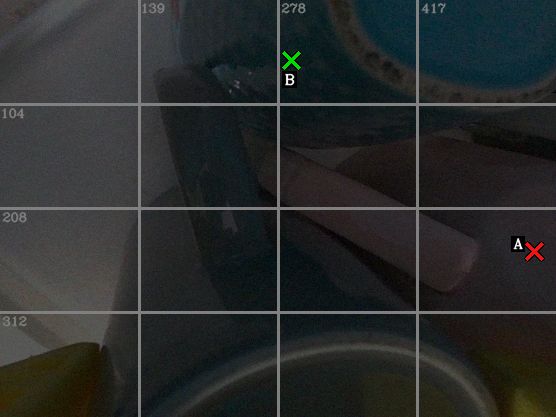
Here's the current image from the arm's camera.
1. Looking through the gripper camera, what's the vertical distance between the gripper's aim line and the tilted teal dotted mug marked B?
up by 2.6 inches
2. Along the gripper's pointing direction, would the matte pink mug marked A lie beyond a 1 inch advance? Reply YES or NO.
NO
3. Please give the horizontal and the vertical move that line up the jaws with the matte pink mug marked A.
right by 2.2 inches; up by 1.0 inches
